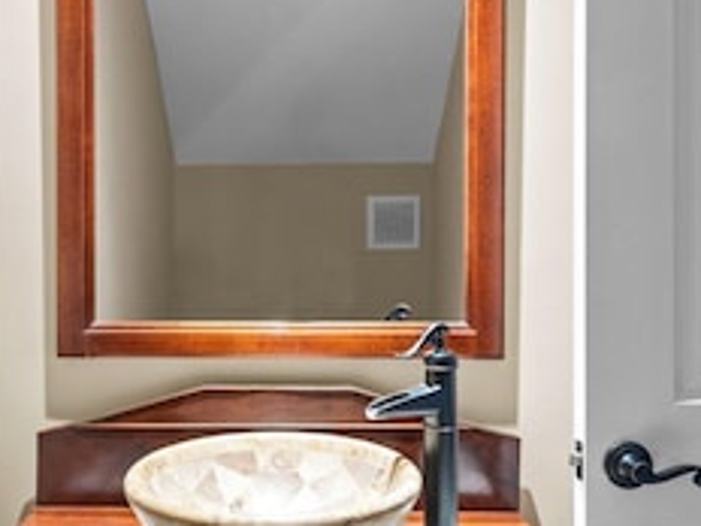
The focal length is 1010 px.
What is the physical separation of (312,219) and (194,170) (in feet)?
0.75

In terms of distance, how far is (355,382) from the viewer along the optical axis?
179 cm

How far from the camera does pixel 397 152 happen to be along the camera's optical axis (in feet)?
5.86

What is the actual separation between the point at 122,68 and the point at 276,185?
349mm

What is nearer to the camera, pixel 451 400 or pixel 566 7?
pixel 451 400

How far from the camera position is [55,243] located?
1768 mm

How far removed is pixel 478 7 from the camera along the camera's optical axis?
5.72ft

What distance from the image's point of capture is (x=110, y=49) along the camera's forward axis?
1760mm

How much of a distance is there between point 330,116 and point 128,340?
0.53 m

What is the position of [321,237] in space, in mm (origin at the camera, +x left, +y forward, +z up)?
(55, 1787, 47)

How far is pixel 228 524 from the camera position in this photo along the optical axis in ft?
3.85

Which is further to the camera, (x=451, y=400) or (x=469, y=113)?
(x=469, y=113)

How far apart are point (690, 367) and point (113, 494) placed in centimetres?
95

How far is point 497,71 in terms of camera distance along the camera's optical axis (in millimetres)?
1751

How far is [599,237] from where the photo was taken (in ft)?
4.91

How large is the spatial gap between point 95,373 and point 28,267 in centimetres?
22

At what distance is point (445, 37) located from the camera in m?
1.77

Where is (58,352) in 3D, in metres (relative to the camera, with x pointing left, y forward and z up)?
(0.52, 1.77, -0.16)

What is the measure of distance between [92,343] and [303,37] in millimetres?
659

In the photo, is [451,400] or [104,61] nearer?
[451,400]

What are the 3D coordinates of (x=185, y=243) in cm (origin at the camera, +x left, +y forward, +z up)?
(30, 177, 4)
